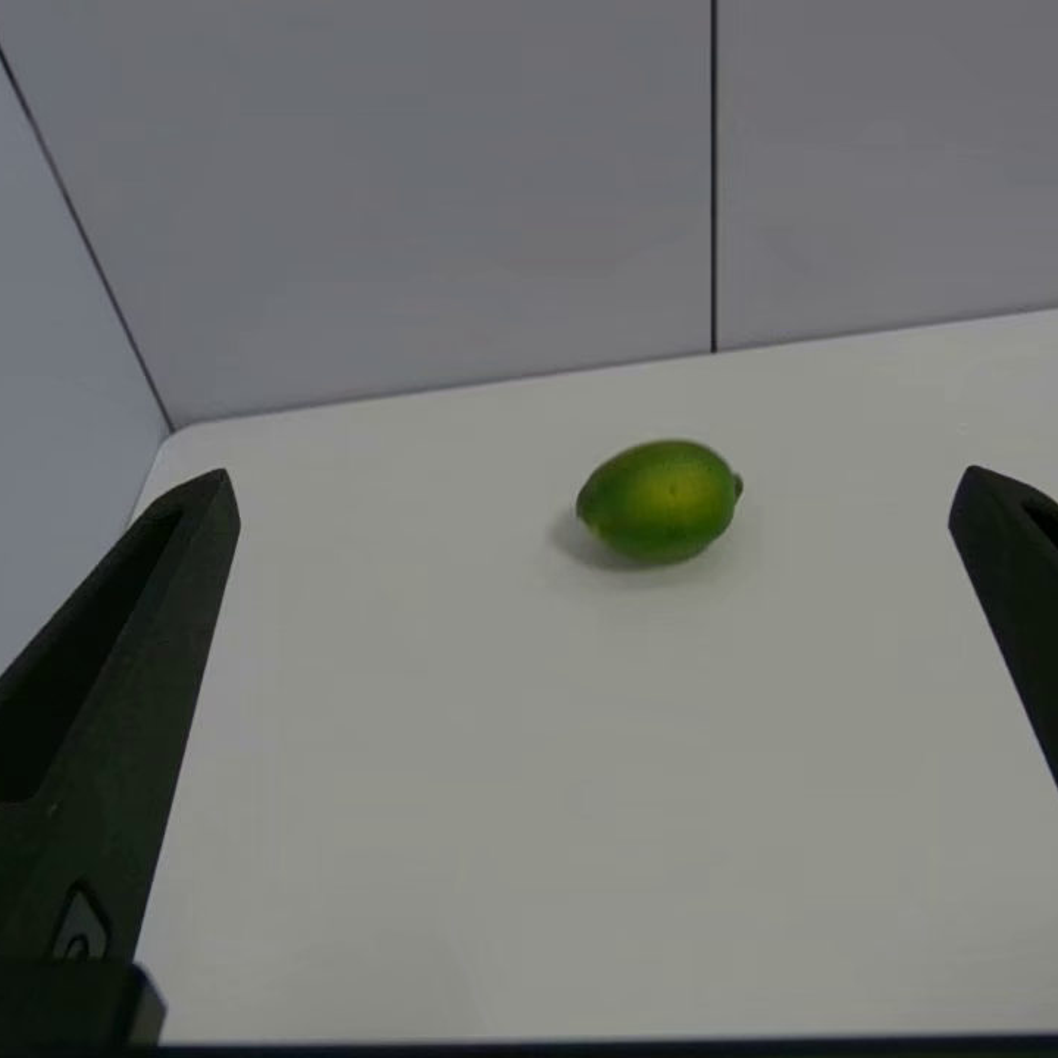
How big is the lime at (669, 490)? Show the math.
Actual span: about 7.3 cm
Edges: (613, 547), (710, 450)
Span in the image = sqrt((710 - 613)^2 + (547 - 450)^2) = 137 px
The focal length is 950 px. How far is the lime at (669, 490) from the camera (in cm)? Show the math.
Distance = focal length * actual span / span in the image = 950 * 7.3 / 137 = 50.6 cm
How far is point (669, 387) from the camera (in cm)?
67.2
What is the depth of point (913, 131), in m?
0.591
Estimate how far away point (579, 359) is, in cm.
69.0
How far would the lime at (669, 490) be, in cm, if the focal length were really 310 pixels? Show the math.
Distance = focal length * actual span / span in the image = 310 * 7.3 / 137 = 16.5 cm
